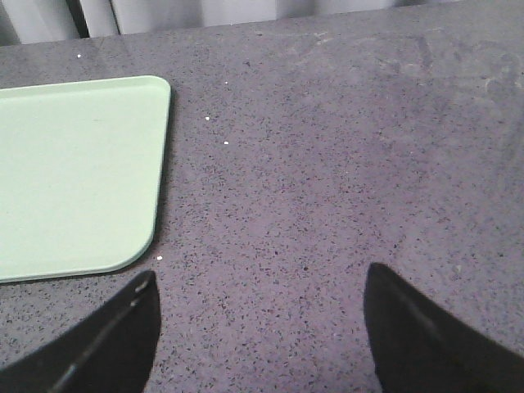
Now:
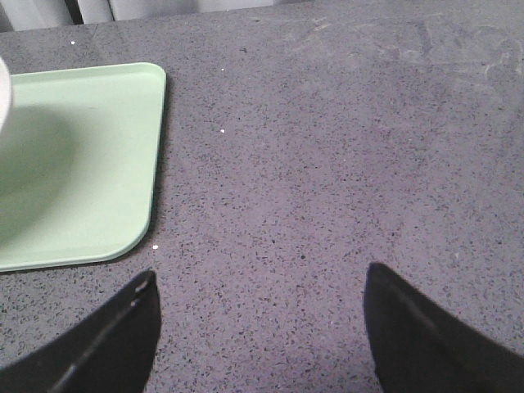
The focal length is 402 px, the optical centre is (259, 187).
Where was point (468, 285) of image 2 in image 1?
[470, 297]
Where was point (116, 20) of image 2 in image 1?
[122, 34]
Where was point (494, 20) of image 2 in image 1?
[494, 34]
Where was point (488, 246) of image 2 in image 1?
[490, 259]
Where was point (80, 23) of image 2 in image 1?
[86, 36]
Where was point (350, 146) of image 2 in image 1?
[352, 159]
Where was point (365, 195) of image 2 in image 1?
[367, 207]
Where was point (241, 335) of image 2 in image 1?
[244, 346]
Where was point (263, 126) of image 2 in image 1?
[266, 138]
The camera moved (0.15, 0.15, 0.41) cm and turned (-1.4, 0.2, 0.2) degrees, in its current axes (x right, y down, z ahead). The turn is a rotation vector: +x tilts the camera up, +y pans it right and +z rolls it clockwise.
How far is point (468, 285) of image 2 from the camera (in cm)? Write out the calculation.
Same point in image 1: (470, 297)
Lens distortion: small
With the camera's turn undone = (470, 297) rotated by (1.4, -0.2, -0.2) degrees = (467, 286)
Parallax in x = 467 - 468 = -1 px, too small to triangulate
Depth ~ 28.6 cm
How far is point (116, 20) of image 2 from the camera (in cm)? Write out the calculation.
Same point in image 1: (122, 34)
Lens distortion: small
With the camera's turn undone = (122, 34) rotated by (1.4, -0.2, -0.2) degrees = (119, 23)
Parallax in x = 119 - 116 = 3 px, too small to triangulate
Depth ~ 57.9 cm
